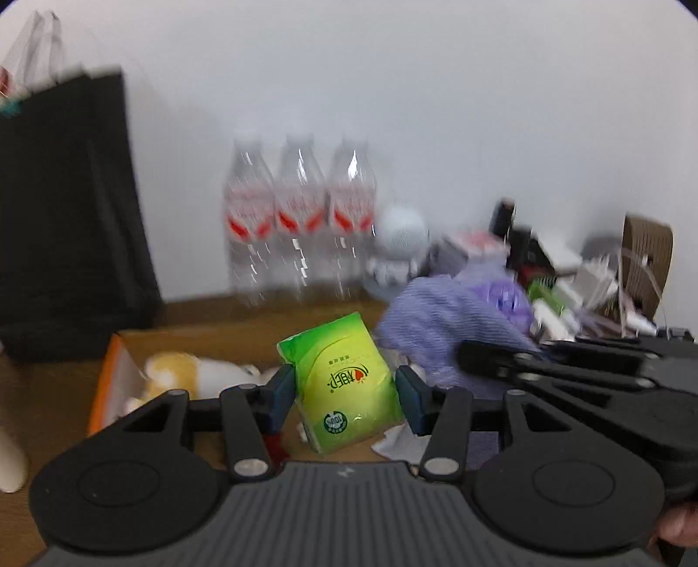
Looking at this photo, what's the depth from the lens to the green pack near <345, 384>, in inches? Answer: 5.5
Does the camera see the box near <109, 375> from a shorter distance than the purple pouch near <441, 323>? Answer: No.
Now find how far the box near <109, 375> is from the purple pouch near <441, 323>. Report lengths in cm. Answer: 27.2
